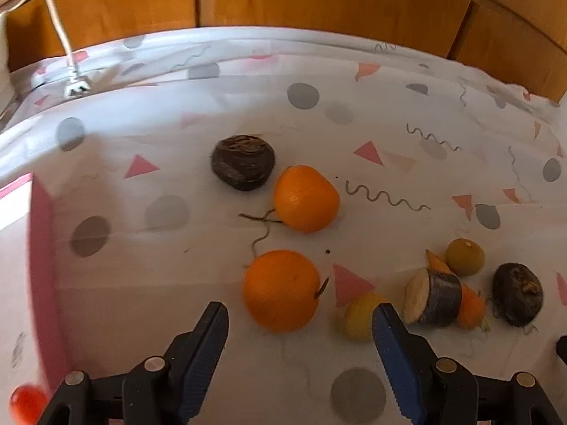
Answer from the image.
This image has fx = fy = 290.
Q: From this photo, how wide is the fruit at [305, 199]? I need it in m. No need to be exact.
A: 0.04 metres wide.
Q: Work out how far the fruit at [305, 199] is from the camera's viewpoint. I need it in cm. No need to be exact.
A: Roughly 16 centimetres from the viewpoint.
